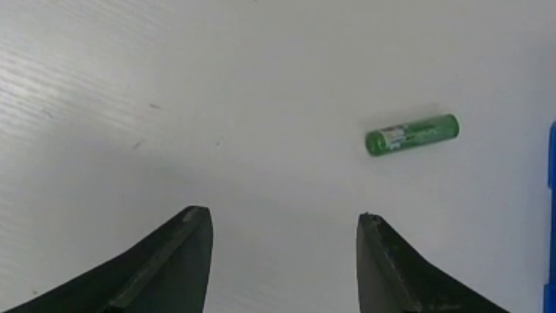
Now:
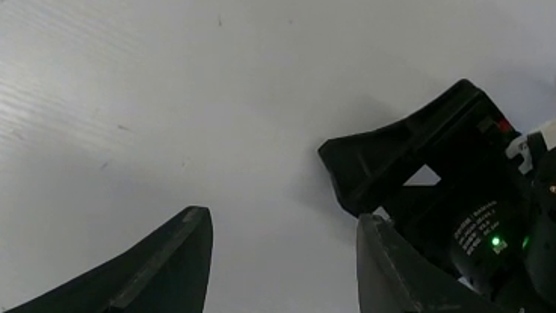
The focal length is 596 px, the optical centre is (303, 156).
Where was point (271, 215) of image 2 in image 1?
[306, 198]
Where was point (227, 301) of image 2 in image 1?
[261, 287]
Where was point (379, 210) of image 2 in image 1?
moved
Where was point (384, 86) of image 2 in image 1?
[425, 65]
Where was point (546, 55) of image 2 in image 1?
out of view
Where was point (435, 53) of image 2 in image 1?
[479, 30]
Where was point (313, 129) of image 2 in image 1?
[351, 109]
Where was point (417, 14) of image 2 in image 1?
out of view
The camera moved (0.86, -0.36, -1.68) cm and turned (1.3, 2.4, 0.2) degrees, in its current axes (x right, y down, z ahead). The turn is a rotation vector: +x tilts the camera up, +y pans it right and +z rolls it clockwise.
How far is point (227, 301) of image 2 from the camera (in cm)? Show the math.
Match in image 1: (261, 287)
Lens distortion: small
Without the rotation = (261, 287) rotated by (-1.3, -2.4, -0.2) degrees = (236, 302)
Parallax in x = 236 - 227 = 9 px, too small to triangulate
Depth by eye ≈ 40.9 cm
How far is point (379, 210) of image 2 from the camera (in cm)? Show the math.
Match in image 1: it moved, so can't triangulate
Depth by eye ≈ 35.2 cm
